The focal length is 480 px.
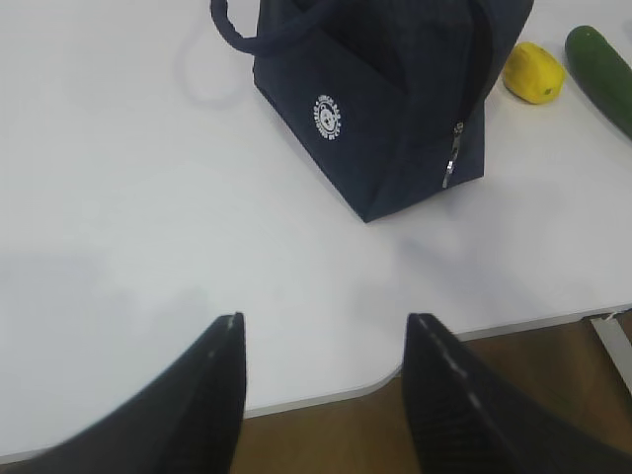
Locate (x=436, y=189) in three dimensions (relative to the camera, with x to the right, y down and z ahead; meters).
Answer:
(0.081, -0.023, 0.333)

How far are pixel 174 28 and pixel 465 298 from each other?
356 millimetres

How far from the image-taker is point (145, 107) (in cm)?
39.5

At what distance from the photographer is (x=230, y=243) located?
330mm

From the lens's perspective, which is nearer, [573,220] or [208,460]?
[208,460]

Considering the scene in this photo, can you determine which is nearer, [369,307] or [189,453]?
[189,453]

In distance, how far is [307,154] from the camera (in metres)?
0.381

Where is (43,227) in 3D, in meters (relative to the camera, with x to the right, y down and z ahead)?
(-0.182, 0.003, 0.324)

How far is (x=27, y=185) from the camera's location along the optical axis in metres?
0.341

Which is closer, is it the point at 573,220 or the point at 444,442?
the point at 444,442

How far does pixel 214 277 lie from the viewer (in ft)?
1.030

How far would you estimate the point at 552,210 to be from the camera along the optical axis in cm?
37.0

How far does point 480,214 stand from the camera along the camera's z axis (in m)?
0.362

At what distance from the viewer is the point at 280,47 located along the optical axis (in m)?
0.290

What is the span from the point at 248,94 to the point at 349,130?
14.2 cm

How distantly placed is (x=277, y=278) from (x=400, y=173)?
0.342ft

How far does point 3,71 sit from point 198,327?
11.36 inches
